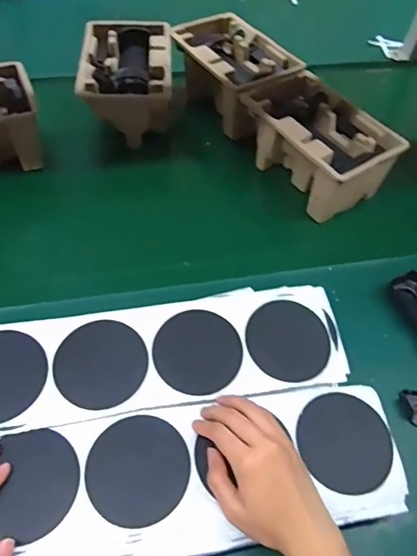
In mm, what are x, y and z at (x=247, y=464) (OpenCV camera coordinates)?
(32, 156, 381)

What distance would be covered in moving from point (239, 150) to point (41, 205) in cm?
35.7

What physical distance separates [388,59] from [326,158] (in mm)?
541

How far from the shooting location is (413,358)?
1.944 ft

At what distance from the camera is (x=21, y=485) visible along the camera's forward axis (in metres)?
0.403

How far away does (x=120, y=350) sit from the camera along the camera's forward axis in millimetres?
473

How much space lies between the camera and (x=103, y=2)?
1.057 m

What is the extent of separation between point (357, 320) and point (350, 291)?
0.040 meters

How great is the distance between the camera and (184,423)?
0.440 m

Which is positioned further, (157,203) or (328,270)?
(157,203)

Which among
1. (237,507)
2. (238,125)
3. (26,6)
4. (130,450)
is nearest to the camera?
(237,507)

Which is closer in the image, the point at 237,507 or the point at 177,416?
the point at 237,507

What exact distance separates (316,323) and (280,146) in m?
0.318

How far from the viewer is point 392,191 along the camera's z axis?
2.848ft

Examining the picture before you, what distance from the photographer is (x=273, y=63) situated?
73.8 cm

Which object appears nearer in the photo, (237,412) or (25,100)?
(237,412)

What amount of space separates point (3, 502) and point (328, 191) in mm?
523

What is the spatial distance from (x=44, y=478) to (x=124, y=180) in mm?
532

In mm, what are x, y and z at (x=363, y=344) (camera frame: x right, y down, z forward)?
(209, 89, 613)

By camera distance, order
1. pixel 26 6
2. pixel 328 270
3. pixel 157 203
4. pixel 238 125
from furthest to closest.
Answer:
pixel 26 6
pixel 157 203
pixel 238 125
pixel 328 270

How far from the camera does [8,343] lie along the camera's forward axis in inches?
18.04

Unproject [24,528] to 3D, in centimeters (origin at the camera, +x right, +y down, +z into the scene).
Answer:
(-15.6, 21.2, 38.4)

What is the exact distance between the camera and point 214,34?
0.836 metres
